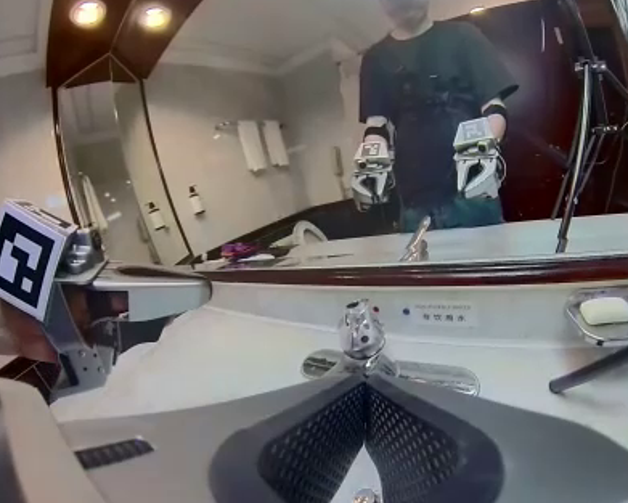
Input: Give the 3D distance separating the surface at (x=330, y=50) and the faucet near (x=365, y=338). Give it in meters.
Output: 2.156 meters
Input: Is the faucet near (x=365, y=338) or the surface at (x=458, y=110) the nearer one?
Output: The faucet near (x=365, y=338)
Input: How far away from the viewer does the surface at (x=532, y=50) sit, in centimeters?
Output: 71.8 centimeters
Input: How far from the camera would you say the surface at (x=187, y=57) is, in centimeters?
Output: 135.9 centimeters
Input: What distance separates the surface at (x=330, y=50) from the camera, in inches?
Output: 63.4 inches
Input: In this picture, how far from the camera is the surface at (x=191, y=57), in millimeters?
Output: 1382 millimeters
